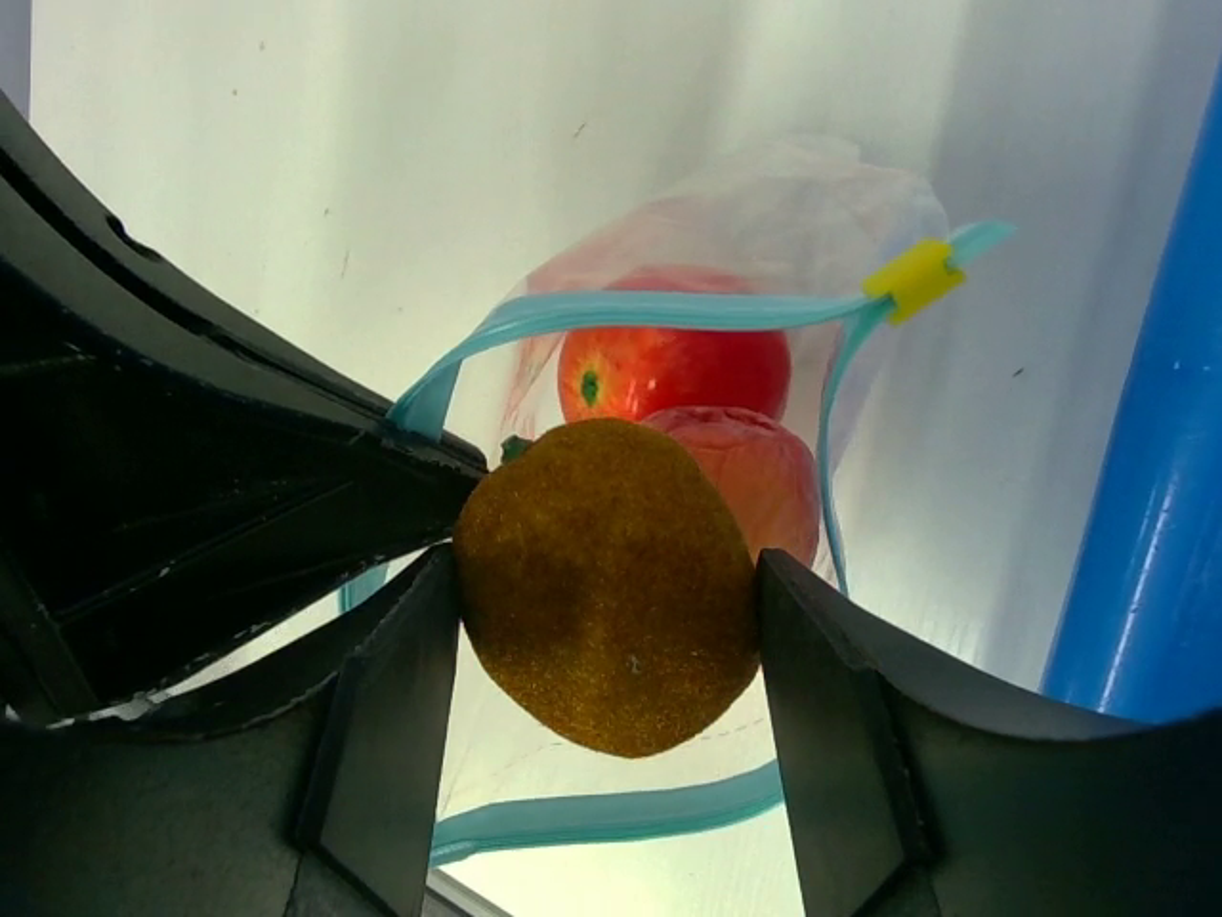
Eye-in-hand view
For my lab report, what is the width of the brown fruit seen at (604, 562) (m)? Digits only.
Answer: 0.053
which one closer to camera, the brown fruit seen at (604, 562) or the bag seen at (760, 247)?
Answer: brown fruit
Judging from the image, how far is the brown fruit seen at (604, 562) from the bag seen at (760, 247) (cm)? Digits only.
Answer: 20.7
